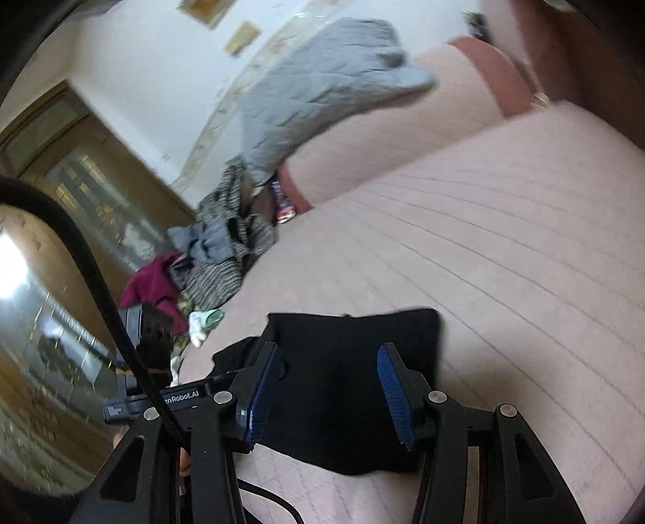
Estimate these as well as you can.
Operator: So how far away from us is point (506, 198) in this picture? Report lengths in inches.
Robot: Point (506, 198) sits about 10 inches away.
Operator: Estimate the distance between the camera and the pants seen at (354, 363). Report lengths in inches.
Robot: Close to 10 inches.
Operator: In this picture, how far from the camera is point (408, 156)? Report lengths in inches.
Robot: Somewhere near 20 inches.
